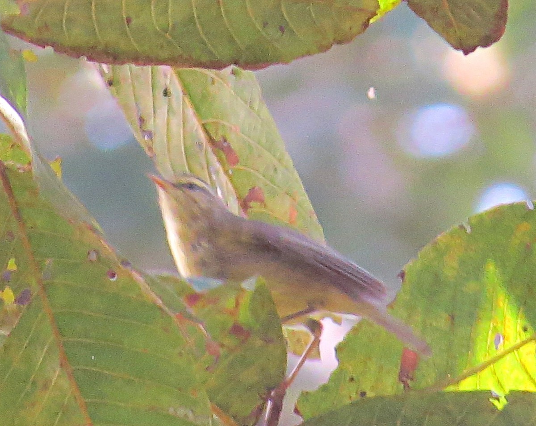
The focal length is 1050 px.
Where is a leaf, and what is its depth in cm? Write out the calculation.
Position in the image: (215, 137)
Opposite edges: (102, 67), (321, 232)
Size in the image = √((321 − 102)² + (232 − 67)²) = 274 px
Physical size ≈ 8.2 cm
Depth = focal length × physical size ÷ size in the image = 1050 × 8.2 ÷ 274 = 31.4 cm
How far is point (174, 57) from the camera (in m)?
0.238
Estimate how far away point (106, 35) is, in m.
0.238
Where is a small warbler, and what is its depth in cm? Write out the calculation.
Position in the image: (270, 258)
Opposite edges: (160, 205), (430, 353)
Size in the image = √((430 − 160)² + (353 − 205)²) = 308 px
Physical size ≈ 10.5 cm
Depth = focal length × physical size ÷ size in the image = 1050 × 10.5 ÷ 308 = 35.8 cm
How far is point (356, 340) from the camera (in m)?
0.267
